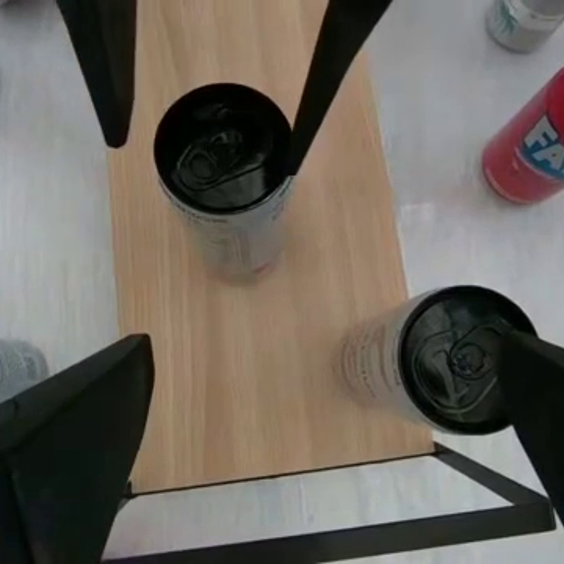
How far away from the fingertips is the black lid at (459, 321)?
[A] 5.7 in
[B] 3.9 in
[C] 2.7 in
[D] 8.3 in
[B] 3.9 in
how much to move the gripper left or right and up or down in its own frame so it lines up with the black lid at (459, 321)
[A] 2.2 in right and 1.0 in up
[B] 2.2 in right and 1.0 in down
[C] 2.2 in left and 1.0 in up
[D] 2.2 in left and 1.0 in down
[B] 2.2 in right and 1.0 in down
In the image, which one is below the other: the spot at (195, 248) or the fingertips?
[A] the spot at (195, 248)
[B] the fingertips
[B] the fingertips
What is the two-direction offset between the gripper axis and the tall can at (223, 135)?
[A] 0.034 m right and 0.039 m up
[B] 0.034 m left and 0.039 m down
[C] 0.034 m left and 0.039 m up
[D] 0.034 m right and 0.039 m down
[C] 0.034 m left and 0.039 m up
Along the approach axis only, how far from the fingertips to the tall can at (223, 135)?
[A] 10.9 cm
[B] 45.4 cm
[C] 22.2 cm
[A] 10.9 cm
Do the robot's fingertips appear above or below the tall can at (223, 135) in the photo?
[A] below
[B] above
[A] below
